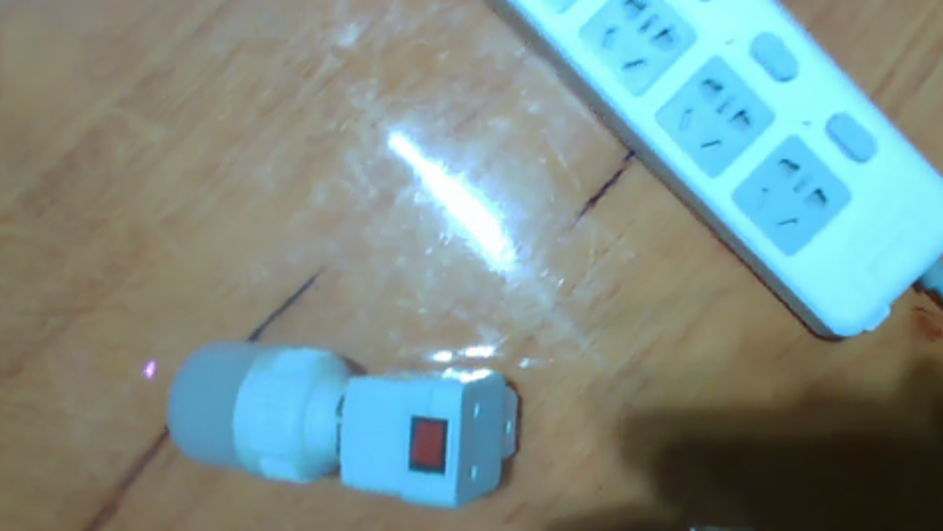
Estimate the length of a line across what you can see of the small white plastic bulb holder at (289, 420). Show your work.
Actual size ≈ 12.8 cm
Edges: (170, 402), (516, 445)
Apparent size = √((516 − 170)² + (445 − 402)²) = 349 px
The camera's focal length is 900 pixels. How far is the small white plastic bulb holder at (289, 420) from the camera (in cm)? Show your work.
Depth = focal length × actual size ÷ apparent size = 900 × 12.8 ÷ 349 = 33.0 cm
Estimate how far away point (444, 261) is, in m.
0.371
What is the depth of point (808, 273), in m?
0.344
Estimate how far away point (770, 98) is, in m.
0.339
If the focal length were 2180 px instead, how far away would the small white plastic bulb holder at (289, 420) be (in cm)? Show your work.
Depth = focal length × actual size ÷ apparent size = 2180 × 12.8 ÷ 349 = 80.0 cm
